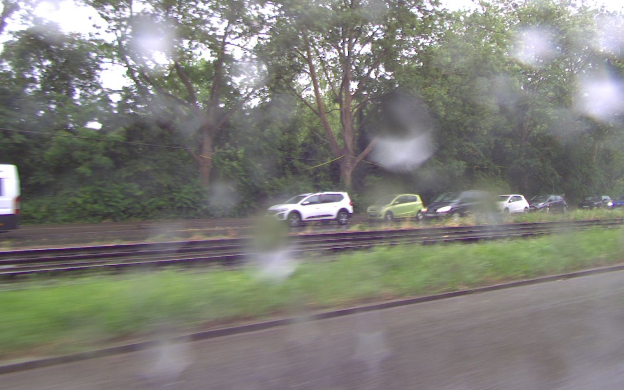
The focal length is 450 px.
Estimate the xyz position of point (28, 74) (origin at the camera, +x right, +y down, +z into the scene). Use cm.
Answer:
(-1741, -715, 2763)

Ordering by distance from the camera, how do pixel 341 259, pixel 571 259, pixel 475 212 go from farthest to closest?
pixel 475 212 → pixel 571 259 → pixel 341 259

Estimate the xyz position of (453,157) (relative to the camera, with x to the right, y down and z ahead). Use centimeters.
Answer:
(1072, -273, 3337)

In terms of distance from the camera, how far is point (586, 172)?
48055mm

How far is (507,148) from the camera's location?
132 feet

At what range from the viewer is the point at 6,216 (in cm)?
1493

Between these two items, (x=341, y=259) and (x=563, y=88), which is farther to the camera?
(x=563, y=88)

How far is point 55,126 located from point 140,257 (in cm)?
1716

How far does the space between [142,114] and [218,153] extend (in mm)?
4280

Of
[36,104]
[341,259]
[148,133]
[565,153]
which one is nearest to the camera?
[341,259]

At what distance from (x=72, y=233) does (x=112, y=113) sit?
6.22 m

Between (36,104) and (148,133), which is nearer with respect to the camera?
(36,104)

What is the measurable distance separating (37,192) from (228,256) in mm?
16982

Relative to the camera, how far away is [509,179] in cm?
4346

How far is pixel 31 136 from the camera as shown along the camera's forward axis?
70.8ft

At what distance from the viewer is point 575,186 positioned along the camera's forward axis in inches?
1855

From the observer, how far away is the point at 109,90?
2242cm

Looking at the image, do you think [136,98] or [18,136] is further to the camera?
[136,98]

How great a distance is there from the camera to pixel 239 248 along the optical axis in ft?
31.5

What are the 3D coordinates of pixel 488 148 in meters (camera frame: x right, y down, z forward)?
(17.47, -4.44, 43.60)

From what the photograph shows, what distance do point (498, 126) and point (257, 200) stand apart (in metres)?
24.5

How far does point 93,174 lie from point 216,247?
1498 centimetres

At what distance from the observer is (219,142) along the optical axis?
2803cm
